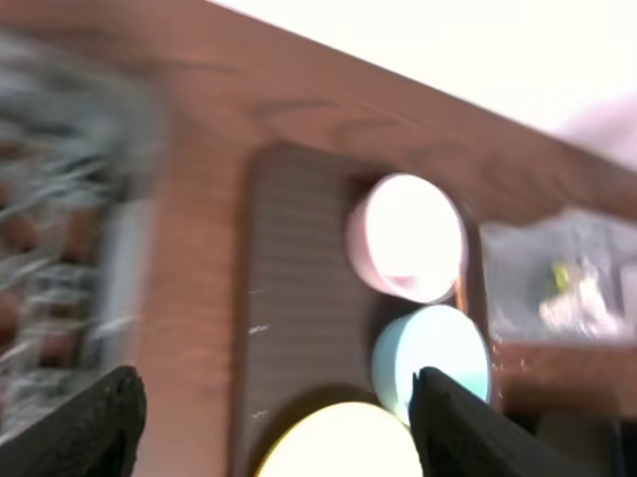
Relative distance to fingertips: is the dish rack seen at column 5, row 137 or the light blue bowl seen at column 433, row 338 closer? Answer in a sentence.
Among the dish rack and the light blue bowl, the end effector's fingertips are closer to the dish rack.
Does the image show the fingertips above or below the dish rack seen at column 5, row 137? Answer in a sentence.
In the image, the fingertips are below the dish rack seen at column 5, row 137.
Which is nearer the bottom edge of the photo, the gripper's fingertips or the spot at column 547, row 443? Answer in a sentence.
The spot at column 547, row 443 is nearer the bottom of the photo than the gripper's fingertips.
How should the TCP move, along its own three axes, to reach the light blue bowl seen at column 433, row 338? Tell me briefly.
Shift 15.3 cm right, 19.3 cm down and 25.6 cm forward.
